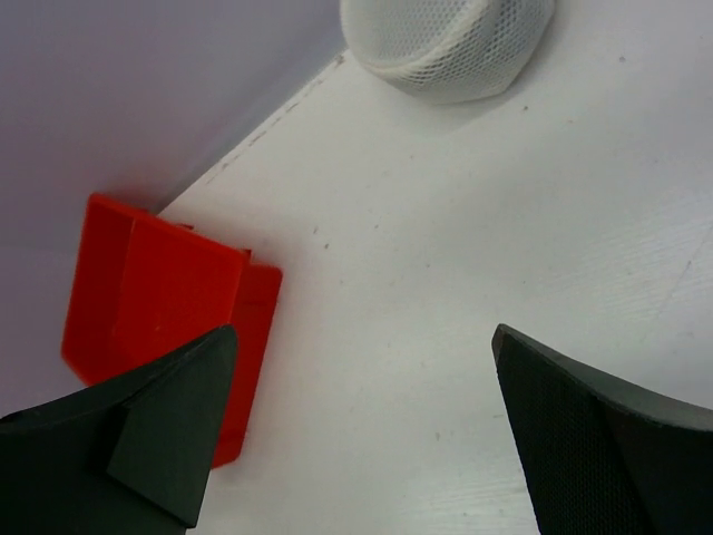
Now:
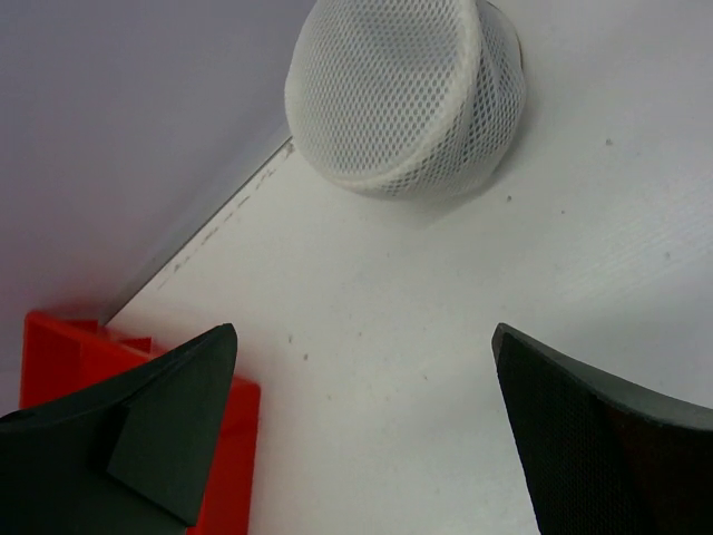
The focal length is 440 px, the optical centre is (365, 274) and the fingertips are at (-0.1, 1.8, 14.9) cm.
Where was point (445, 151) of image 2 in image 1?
[470, 43]
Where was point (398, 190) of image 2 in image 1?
[425, 77]
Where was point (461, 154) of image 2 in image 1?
[485, 50]
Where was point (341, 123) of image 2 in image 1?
[383, 10]
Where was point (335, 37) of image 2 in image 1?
out of view
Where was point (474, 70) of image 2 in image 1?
out of view
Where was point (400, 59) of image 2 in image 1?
out of view
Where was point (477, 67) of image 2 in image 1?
out of view
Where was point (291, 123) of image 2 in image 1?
[343, 17]
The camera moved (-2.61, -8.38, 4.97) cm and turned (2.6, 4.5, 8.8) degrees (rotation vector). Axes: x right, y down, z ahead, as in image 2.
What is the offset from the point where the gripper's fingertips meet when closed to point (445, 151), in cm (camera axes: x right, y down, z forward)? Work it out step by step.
In image 1: (470, 43)
Lens distortion: small
With the camera's turn undone = (470, 43) rotated by (-2.6, -4.5, -8.8) degrees = (399, 60)
Disparity in y = 60 - 151 = -91 px
Pixels from centre = 60 - 274 = -214 px
Depth = (focal length * move down - pixels from centre * move ahead) / disparity = (440 * (-8.38) - (-214) * 4.97) / (-91) = (-3687.2 - (-1063.58)) / (-91) = -2623.62 / (-91) = 28.8 cm
Right of the camera = (x - centre x) * depth / focal length = (445 - 365) * 28.8 / 440 = 5.2 cm
Down from the camera = (y - centre y) * depth / focal length = (151 - 274) * 28.8 / 440 = -8.1 cm
From the fingertips = (right, down, depth) - fingertips = (5.2, -8.1, 28.8) - (-0.1, 1.8, 14.9) = (5.3, -9.9, 13.9) cm
If I closed now, would that point be between the fingertips? no
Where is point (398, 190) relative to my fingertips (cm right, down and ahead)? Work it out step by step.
In image 1: (425, 77)
Lens distortion: small
With the camera's turn undone = (425, 77) rotated by (-2.6, -4.5, -8.8) degrees = (361, 97)
Disparity in y = 97 - 190 = -93 px
Pixels from centre = 97 - 274 = -177 px
Depth = (focal length * move down - pixels from centre * move ahead) / disparity = (440 * (-8.38) - (-177) * 4.97) / (-93) = (-3687.2 - (-879.69)) / (-93) = -2807.51 / (-93) = 30.2 cm
Right of the camera = (x - centre x) * depth / focal length = (398 - 365) * 30.2 / 440 = 2.3 cm
Down from the camera = (y - centre y) * depth / focal length = (190 - 274) * 30.2 / 440 = -5.8 cm
From the fingertips = (right, down, depth) - fingertips = (2.3, -5.8, 30.2) - (-0.1, 1.8, 14.9) = (2.4, -7.6, 15.3) cm
If I closed now, would that point be between the fingertips? no
